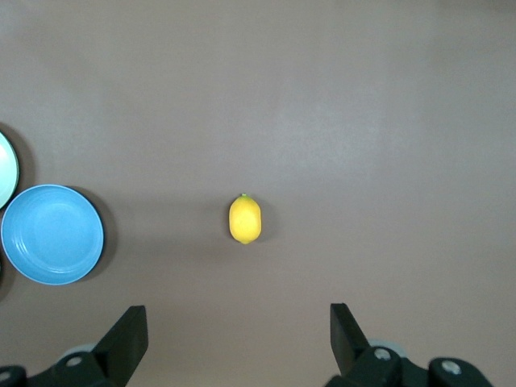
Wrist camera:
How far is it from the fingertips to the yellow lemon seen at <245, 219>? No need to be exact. Right now, the yellow lemon seen at <245, 219> is 15 in from the gripper tips.
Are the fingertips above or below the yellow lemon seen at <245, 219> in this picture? The fingertips appear below the yellow lemon seen at <245, 219> in the picture.
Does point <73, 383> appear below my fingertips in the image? Yes.
